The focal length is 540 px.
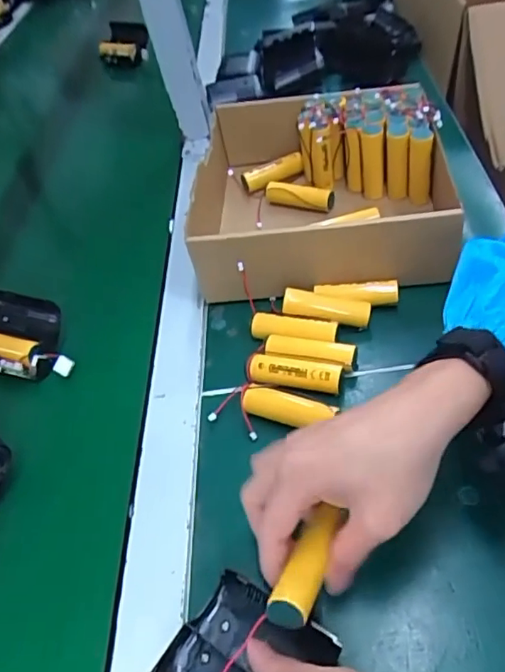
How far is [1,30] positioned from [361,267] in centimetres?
114.8

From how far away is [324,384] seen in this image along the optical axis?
15.59 inches

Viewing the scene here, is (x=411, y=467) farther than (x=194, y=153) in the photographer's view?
No

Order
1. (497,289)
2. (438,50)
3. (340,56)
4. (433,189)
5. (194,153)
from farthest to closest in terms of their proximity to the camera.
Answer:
(438,50) → (340,56) → (194,153) → (433,189) → (497,289)

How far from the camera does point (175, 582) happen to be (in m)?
0.335

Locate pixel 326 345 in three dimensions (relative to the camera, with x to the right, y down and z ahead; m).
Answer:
(0.058, 0.008, 0.415)

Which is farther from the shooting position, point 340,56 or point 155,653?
point 340,56

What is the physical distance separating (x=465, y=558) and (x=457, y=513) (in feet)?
0.093

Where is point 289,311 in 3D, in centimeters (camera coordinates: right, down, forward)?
(3.2, -1.9, 44.3)

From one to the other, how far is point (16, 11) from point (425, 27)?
3.011 ft

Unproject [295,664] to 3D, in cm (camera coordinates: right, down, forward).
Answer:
(2.2, 16.3, 26.2)

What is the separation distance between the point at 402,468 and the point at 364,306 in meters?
0.200

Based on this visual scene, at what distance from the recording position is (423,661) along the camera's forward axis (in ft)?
0.914

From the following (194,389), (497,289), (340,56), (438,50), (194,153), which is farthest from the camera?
(438,50)

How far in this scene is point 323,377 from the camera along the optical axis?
1.294 feet

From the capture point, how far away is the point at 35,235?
1169 mm

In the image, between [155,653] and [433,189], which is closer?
[155,653]

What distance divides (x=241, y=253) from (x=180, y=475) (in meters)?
0.182

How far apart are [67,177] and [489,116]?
852 millimetres

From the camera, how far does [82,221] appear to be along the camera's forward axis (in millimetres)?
1143

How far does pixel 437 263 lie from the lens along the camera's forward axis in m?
0.444

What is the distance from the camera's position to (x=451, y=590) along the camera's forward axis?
0.298 meters

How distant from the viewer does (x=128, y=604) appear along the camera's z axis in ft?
1.085
